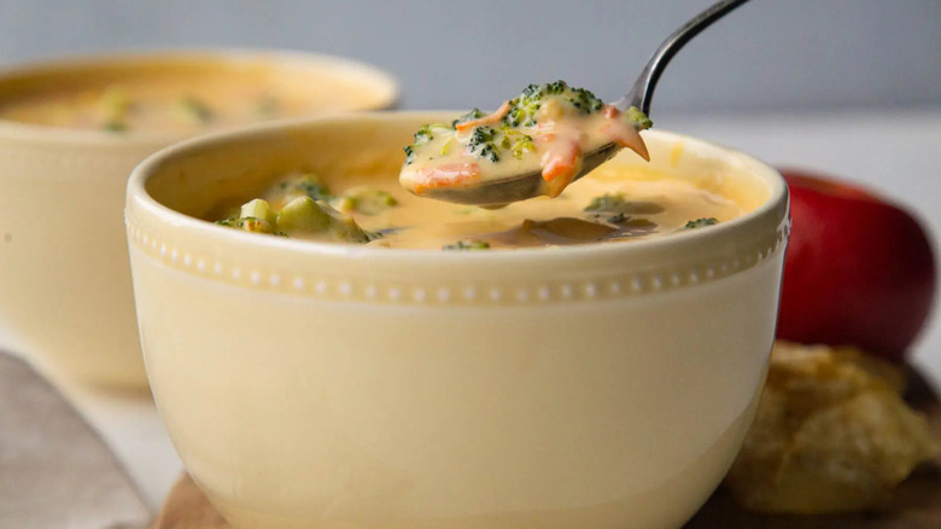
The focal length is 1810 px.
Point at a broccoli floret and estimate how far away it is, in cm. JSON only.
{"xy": [539, 98], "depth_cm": 38.3}
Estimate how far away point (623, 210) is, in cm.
40.1
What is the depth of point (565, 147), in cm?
37.4
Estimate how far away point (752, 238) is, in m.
0.340
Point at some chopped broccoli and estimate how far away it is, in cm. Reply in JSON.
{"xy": [320, 221], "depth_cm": 36.2}
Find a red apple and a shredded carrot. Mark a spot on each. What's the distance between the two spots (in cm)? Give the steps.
Red apple: pixel (854, 268), depth ~ 50.3 cm
Shredded carrot: pixel (446, 176), depth ~ 37.4 cm
Offset in the image plane ~ 11.3 cm
Depth offset = 50.3 - 37.4 = 12.9 cm
Total distance = sqrt(offset in the image plane**2 + depth offset**2) = sqrt(11.3**2 + 12.9**2) = 17.1 cm
